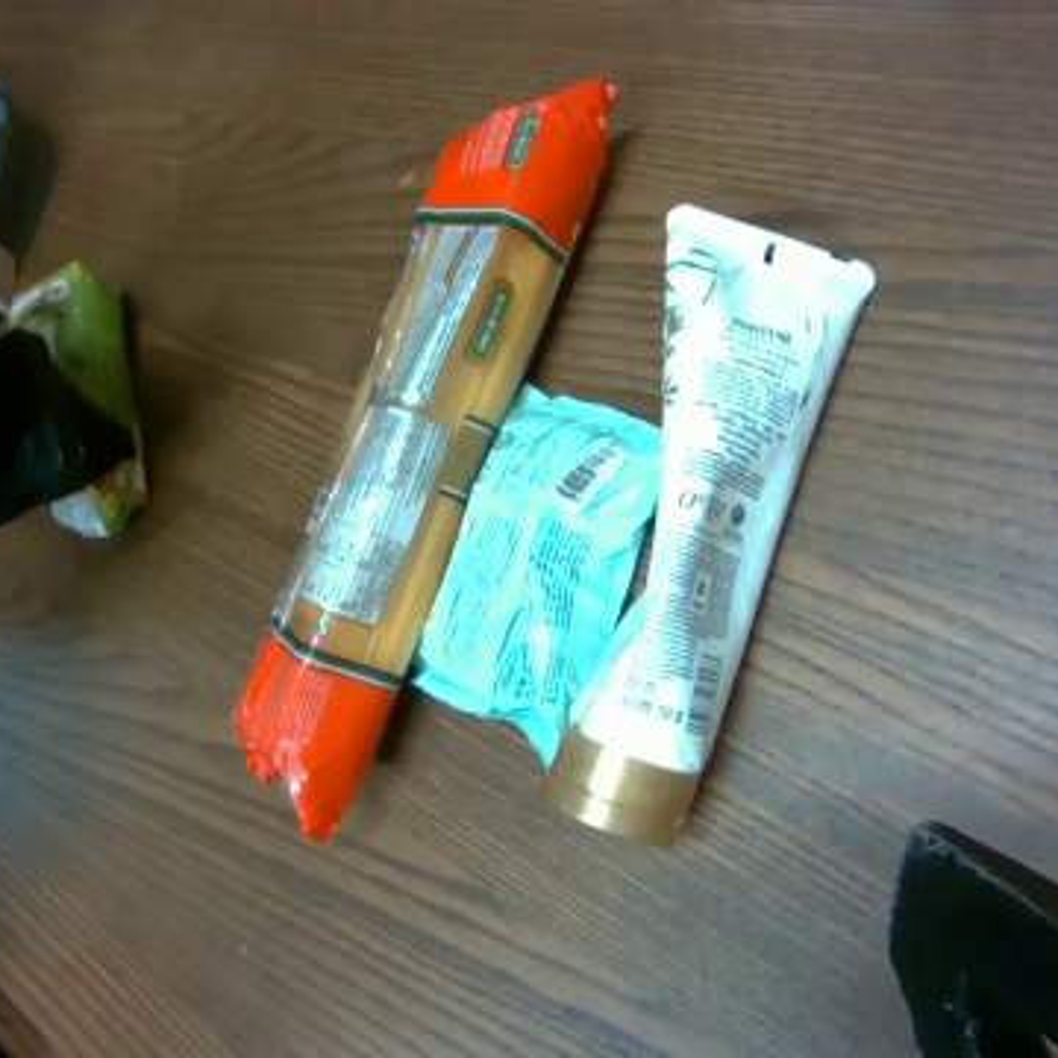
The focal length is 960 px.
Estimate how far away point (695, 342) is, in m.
0.31
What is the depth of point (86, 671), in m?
0.49
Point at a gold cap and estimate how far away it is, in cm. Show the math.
Pixel: (615, 792)
Endpoints: (552, 767), (685, 815)
Apparent span = sqrt((685 - 552)^2 + (815 - 767)^2) = 141 px
Real span: about 4.5 cm
Depth = focal length * real span / apparent span = 960 * 4.5 / 141 = 30.6 cm
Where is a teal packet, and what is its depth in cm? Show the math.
Pixel: (562, 501)
Endpoints: (489, 714), (597, 406)
Apparent span = sqrt((597 - 489)^2 + (714 - 406)^2) = 326 px
Real span: about 12.4 cm
Depth = focal length * real span / apparent span = 960 * 12.4 / 326 = 36.5 cm
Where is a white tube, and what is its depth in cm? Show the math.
Pixel: (765, 298)
Endpoints: (582, 818), (776, 235)
Apparent span = sqrt((776 - 582)^2 + (818 - 235)^2) = 614 px
Real span: about 20.4 cm
Depth = focal length * real span / apparent span = 960 * 20.4 / 614 = 31.9 cm
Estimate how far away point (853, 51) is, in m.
0.36
